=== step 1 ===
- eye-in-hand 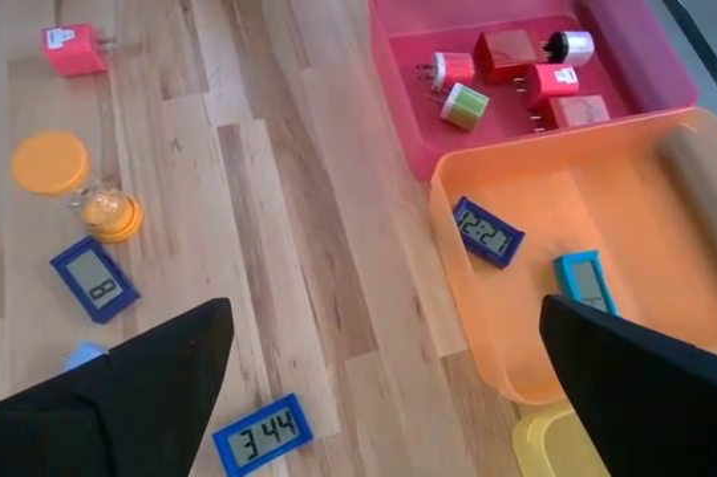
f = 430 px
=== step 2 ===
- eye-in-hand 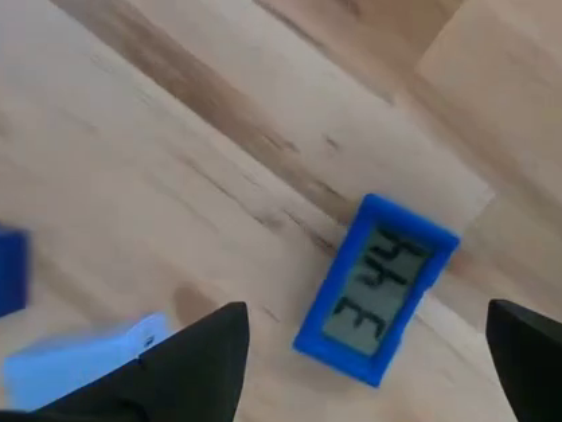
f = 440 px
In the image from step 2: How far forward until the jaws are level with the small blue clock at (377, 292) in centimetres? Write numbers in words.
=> four centimetres
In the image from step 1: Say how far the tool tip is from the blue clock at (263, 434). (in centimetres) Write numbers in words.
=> twenty-four centimetres
